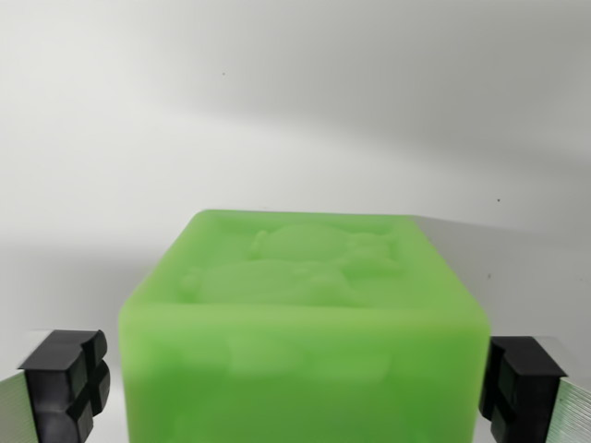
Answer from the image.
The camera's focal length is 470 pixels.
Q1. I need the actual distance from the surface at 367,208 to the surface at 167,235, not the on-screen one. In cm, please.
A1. 5.0 cm or so.

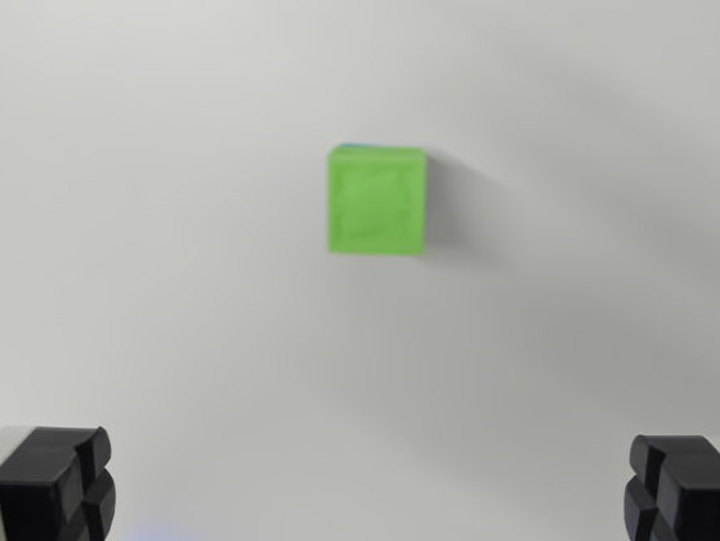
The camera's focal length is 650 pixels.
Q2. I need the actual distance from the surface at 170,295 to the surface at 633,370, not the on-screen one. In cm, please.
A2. 34.8 cm or so.

